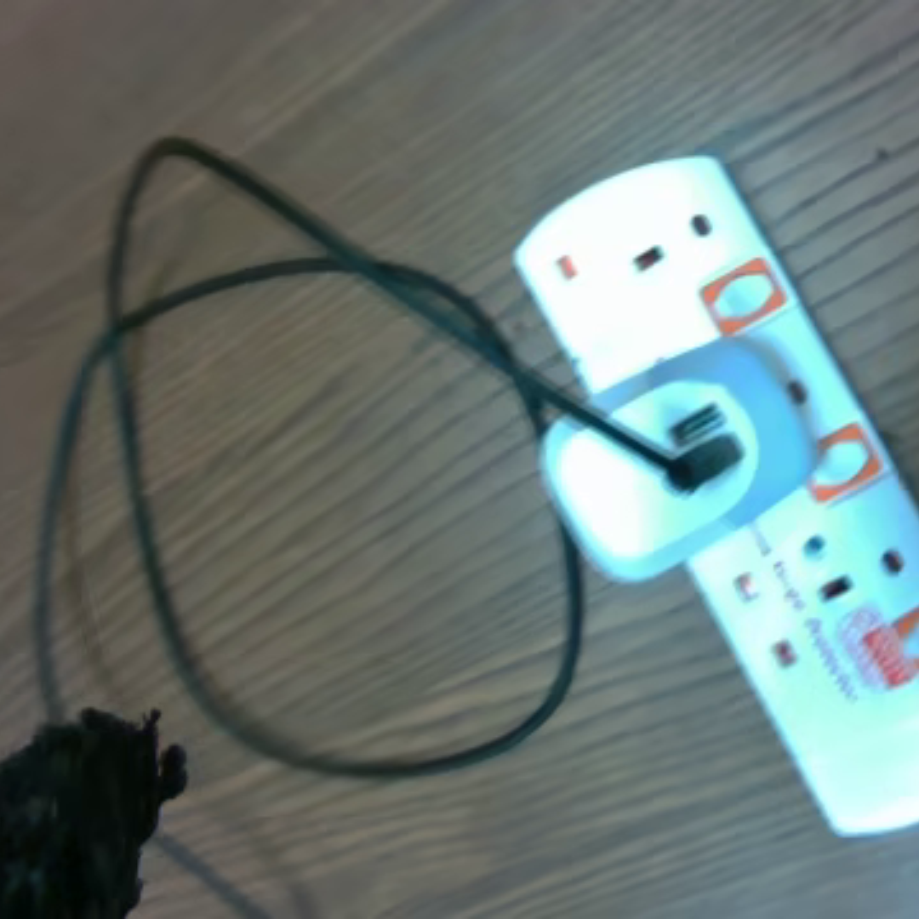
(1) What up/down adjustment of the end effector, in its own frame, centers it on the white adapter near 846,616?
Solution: Move the gripper 0.069 meters down.
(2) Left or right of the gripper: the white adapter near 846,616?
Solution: That's right.
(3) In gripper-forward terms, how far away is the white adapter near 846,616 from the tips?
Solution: 0.124 meters from the fingertips.
